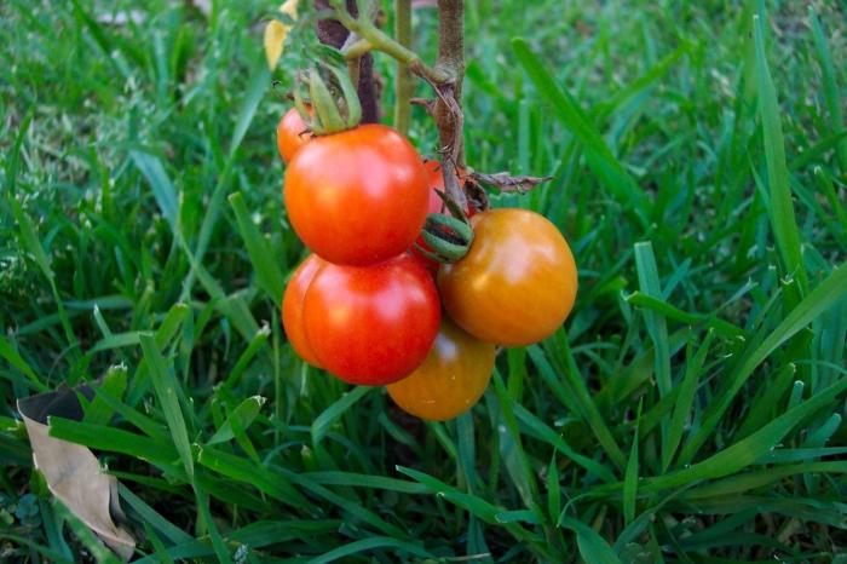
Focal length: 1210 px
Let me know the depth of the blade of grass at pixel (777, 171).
416mm

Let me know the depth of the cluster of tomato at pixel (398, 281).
351mm

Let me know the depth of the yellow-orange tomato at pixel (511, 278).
351mm

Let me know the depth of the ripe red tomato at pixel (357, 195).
324mm

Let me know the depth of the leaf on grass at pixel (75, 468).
422mm

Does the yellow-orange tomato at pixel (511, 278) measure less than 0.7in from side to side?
No

